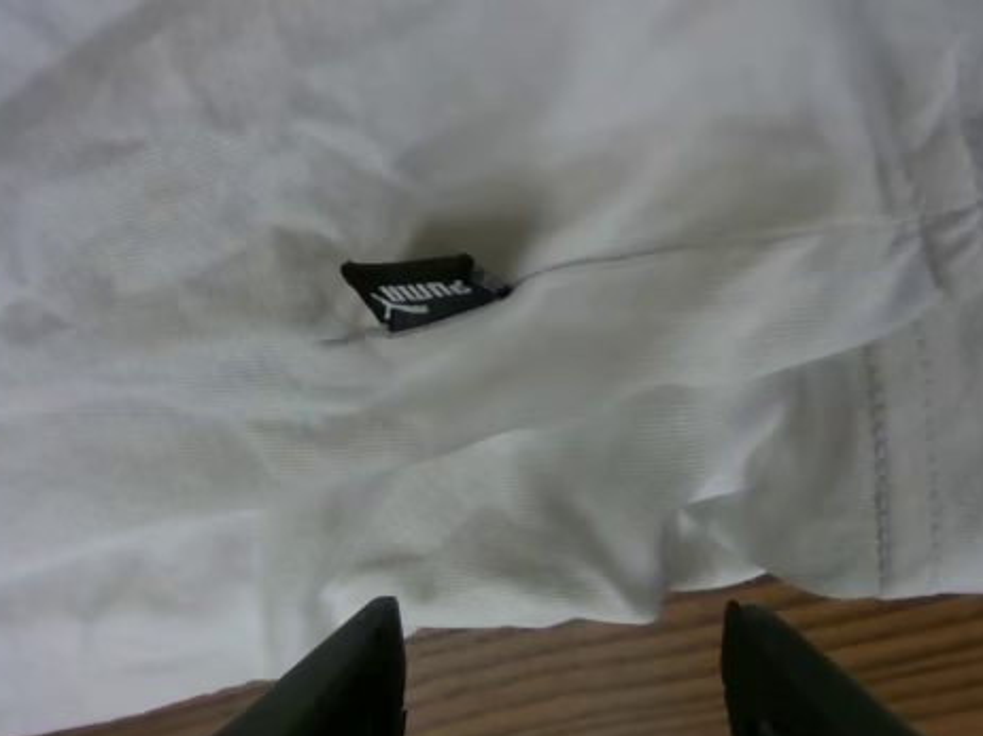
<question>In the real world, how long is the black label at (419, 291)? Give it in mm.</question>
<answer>I'd say 22 mm.</answer>
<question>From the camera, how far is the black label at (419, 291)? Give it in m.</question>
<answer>I'd say 0.100 m.</answer>
